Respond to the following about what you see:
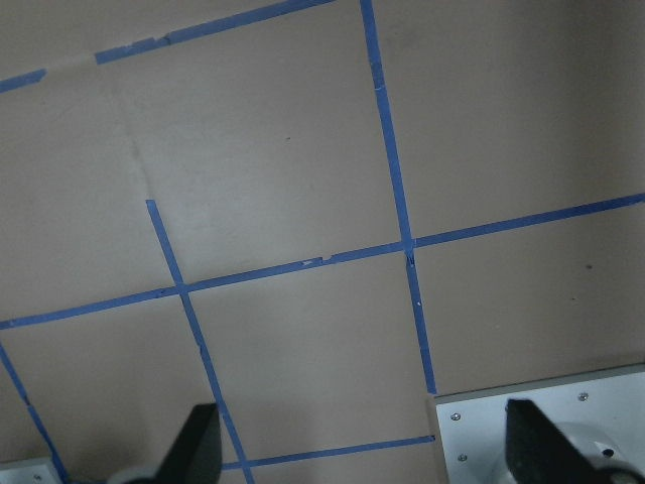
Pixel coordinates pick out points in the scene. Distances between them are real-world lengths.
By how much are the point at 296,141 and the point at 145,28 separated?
166 mm

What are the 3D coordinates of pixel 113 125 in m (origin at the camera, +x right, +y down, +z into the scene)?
(-0.206, -0.109, 0.447)

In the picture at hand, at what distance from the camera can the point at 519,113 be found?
16.72 inches

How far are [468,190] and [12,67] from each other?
0.446m

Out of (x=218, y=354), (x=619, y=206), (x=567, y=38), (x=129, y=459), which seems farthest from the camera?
(x=129, y=459)

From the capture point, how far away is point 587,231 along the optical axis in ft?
1.508

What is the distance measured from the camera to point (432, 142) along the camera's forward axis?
17.23 inches

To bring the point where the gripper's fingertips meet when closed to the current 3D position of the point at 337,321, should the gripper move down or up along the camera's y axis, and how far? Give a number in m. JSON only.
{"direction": "down", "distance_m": 0.030}

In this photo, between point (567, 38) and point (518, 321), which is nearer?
point (567, 38)

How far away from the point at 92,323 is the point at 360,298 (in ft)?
0.995

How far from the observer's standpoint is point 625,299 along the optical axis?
48.3cm

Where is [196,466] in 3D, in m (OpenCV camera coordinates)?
(-0.034, 0.058, 0.119)

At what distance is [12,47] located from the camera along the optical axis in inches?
16.80

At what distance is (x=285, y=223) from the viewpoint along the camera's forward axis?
47.2 cm

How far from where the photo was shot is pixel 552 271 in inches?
18.74

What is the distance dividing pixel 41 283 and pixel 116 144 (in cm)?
18.8

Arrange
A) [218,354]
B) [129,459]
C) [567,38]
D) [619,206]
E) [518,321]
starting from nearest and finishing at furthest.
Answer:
[567,38], [619,206], [518,321], [218,354], [129,459]

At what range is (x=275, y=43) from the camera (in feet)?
1.360

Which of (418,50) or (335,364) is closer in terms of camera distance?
(418,50)

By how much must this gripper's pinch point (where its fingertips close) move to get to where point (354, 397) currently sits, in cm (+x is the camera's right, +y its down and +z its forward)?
(1.9, 12.5, 38.2)

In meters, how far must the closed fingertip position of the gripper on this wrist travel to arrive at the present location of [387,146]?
0.321

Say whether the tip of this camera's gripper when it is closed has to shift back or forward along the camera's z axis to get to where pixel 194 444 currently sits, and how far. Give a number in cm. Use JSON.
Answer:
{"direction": "back", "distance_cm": 4.0}

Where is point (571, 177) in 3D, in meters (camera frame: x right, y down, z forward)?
(0.232, -0.058, 0.442)

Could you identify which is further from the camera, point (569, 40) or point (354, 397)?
point (354, 397)

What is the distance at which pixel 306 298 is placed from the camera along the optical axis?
50.1 centimetres

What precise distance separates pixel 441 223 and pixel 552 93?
15.3 cm

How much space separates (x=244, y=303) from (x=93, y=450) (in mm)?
300
